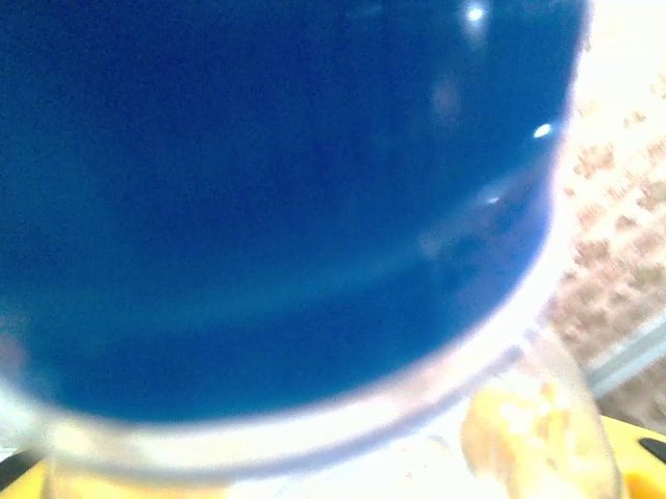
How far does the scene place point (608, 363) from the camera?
90.3 cm

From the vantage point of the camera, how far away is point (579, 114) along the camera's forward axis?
1.841 ft

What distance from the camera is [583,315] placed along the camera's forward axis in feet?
2.697

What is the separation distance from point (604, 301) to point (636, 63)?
1.526 ft

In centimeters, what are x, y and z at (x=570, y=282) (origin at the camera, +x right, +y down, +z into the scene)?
(44.3, 6.1, 76.2)

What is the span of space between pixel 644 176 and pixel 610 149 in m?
0.086

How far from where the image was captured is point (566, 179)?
625 millimetres

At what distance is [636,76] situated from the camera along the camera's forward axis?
1.744 feet

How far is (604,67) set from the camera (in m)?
0.523

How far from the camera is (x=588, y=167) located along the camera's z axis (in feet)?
2.011

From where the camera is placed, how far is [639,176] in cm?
62.3

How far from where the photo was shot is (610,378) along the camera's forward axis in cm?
90.5

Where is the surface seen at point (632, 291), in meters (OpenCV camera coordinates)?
(0.575, 0.081, 0.781)

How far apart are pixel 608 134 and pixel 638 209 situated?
167 mm

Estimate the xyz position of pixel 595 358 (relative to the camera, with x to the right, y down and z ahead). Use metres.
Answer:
(0.589, 0.246, 0.912)
